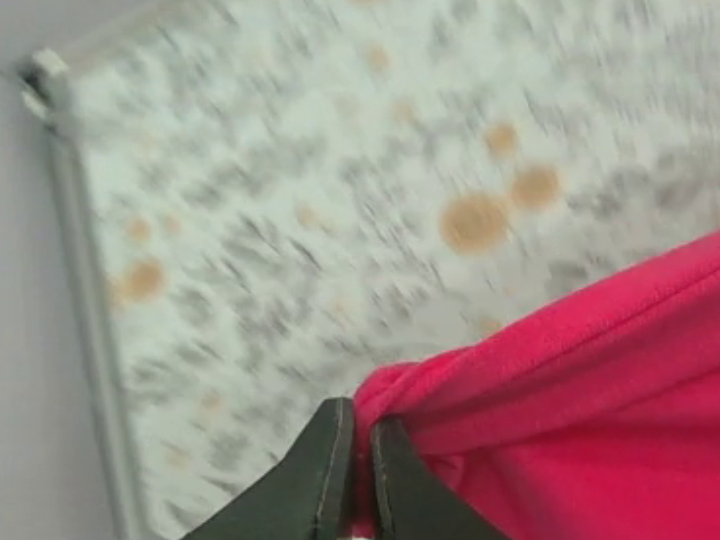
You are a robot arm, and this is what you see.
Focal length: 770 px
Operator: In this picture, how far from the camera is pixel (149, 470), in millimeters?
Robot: 469
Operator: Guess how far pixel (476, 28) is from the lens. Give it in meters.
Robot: 0.496
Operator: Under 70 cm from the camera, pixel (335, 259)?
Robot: yes
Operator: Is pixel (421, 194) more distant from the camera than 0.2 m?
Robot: yes
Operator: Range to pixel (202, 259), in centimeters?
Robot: 50.6
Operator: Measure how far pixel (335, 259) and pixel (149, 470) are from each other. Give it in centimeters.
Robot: 17.5
